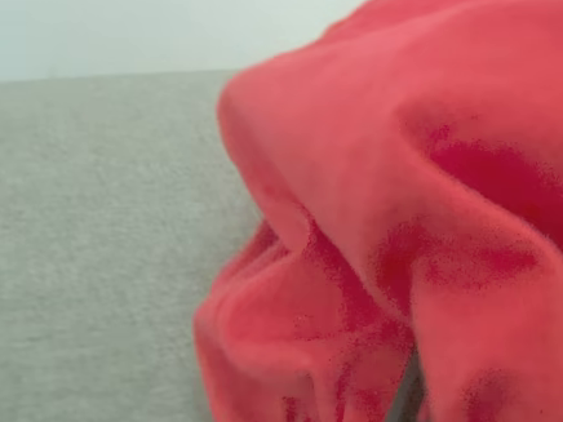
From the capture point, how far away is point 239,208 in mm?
235

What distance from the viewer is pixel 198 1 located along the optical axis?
536mm

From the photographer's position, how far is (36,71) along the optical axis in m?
0.526

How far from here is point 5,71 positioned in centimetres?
51.9

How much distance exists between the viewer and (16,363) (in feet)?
0.569

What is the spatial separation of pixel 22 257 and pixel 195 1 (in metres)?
0.368

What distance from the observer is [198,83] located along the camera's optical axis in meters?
0.339

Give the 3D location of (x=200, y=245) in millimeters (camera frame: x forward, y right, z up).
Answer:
(216, -25, -12)

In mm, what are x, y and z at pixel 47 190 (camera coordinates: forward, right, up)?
(243, -78, 6)

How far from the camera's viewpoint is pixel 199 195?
0.794 feet

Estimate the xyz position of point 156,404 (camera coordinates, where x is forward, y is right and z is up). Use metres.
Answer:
(0.161, -0.031, -0.048)

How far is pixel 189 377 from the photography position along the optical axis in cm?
16.9

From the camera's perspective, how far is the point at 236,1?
1.780 ft
